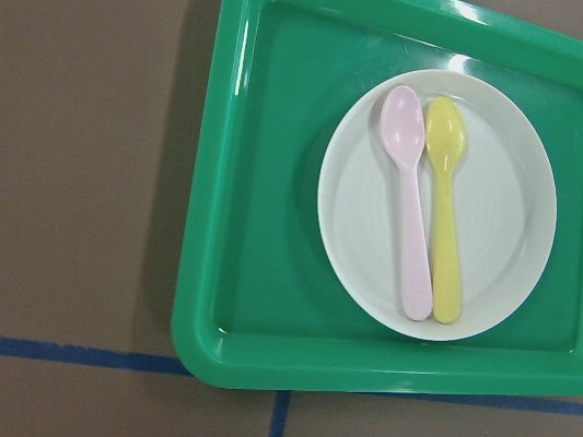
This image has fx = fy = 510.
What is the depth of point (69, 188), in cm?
30.2
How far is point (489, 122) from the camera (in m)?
0.38
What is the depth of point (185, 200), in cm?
32.1
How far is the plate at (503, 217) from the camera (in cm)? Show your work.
Actual size ≈ 18.7 cm
Opposite edges: (436, 69), (436, 340)
Apparent size = 340 - 69 = 271 px
Depth = focal length * actual size / apparent size = 510 * 18.7 / 271 = 35.2 cm
